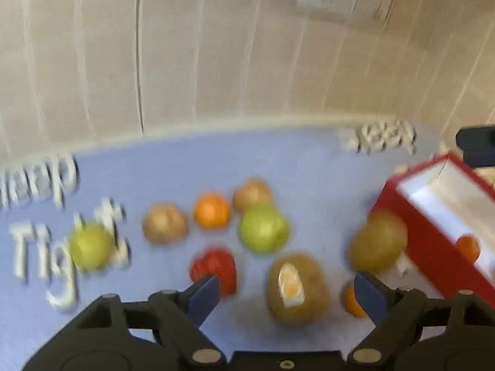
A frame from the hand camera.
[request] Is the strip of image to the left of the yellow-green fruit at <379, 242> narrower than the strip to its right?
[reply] No.
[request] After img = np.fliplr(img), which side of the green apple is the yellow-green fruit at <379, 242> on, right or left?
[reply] Left.
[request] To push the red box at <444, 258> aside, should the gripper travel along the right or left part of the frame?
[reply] Right.
